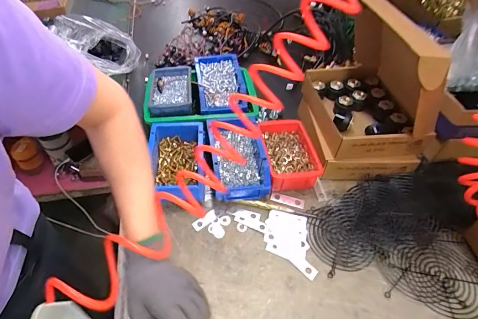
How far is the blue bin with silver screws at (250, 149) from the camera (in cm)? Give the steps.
Endpoints: (234, 117), (244, 199)
Physical size ≈ 16.1 cm
Apparent size = sqrt((244 - 234)^2 + (199 - 117)^2) = 83 px
Focal length ≈ 310 px
Depth = focal length * physical size / apparent size = 310 * 16.1 / 83 = 60.1 cm
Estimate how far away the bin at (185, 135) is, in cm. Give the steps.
Endpoints: (179, 122), (179, 197)
Physical size ≈ 14.5 cm
Apparent size = 197 - 122 = 75 px
Depth = focal length * physical size / apparent size = 310 * 14.5 / 75 = 59.9 cm
